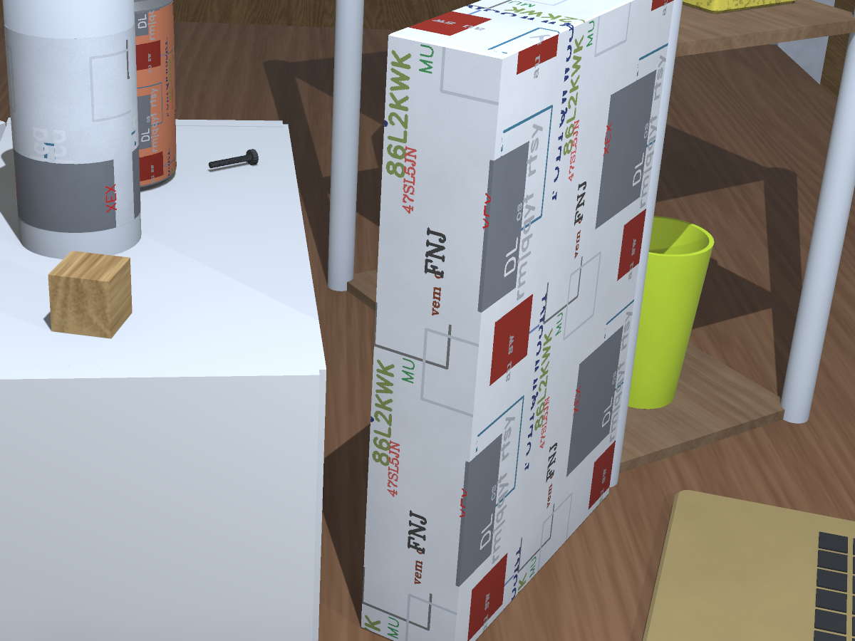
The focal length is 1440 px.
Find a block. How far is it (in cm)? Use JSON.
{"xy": [90, 294], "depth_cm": 65.5}
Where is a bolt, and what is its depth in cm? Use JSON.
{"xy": [249, 157], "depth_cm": 87.9}
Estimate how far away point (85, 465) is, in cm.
64.6
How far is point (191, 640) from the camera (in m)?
0.696
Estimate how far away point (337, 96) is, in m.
1.046
